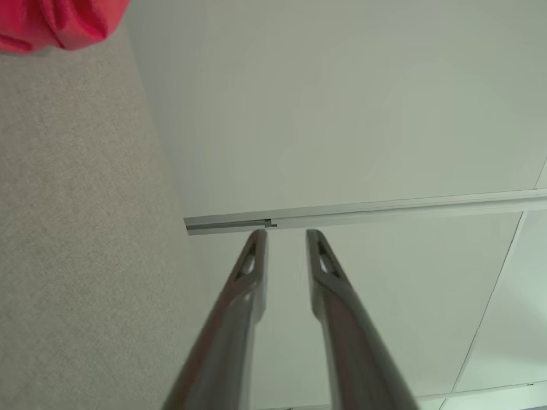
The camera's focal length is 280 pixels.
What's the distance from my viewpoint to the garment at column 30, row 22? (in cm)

15.2 centimeters.

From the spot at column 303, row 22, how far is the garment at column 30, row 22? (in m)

Roughly 0.527 meters in a straight line.

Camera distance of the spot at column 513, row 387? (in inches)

Somewhere near 44.9 inches.

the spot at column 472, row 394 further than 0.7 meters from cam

Yes

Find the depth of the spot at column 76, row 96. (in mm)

Roughly 223 millimeters.

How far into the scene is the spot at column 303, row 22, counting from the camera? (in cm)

56.3 centimeters from the camera.

